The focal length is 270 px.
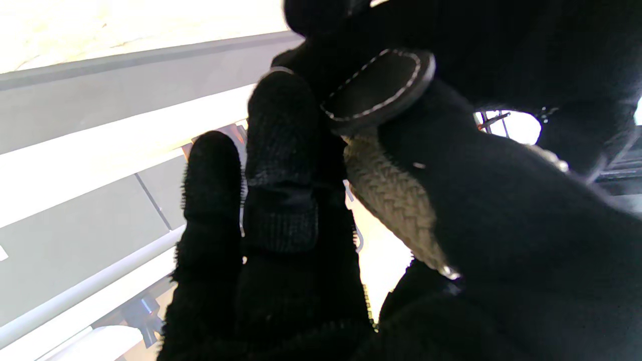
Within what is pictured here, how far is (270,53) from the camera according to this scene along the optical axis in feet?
1.691

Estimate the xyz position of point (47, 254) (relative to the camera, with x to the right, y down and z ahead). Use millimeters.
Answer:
(-289, 78, 285)

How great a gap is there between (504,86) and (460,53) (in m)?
0.024

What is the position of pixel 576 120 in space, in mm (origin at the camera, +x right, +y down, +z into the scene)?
(99, -23, 104)

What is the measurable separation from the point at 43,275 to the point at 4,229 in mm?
59

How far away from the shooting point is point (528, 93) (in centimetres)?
11.1

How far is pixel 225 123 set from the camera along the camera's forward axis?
43.2 centimetres

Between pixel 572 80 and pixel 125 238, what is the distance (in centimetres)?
41.3

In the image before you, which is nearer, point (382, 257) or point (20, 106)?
point (20, 106)

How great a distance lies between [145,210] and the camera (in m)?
0.345

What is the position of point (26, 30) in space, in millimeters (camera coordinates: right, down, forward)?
(-274, -140, 248)

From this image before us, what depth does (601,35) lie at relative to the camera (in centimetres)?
9.1

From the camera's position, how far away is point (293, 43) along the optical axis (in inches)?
21.86

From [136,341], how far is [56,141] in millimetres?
247

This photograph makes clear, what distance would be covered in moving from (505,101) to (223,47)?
1.511 ft

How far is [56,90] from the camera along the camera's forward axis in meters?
0.319

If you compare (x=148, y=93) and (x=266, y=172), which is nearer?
(x=266, y=172)

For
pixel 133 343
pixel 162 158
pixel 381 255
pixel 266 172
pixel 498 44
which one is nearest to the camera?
pixel 266 172

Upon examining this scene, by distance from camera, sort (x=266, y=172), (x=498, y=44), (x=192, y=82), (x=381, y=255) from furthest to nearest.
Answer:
(x=381, y=255) → (x=192, y=82) → (x=498, y=44) → (x=266, y=172)

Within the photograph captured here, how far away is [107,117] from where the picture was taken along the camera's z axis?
343mm

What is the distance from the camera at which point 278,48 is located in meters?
0.531

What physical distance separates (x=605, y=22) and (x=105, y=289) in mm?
439

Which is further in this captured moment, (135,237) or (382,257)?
(382,257)
